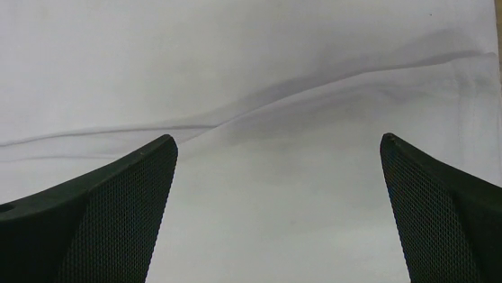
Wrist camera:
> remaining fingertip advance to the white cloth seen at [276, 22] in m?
The white cloth is 0.067m ahead.
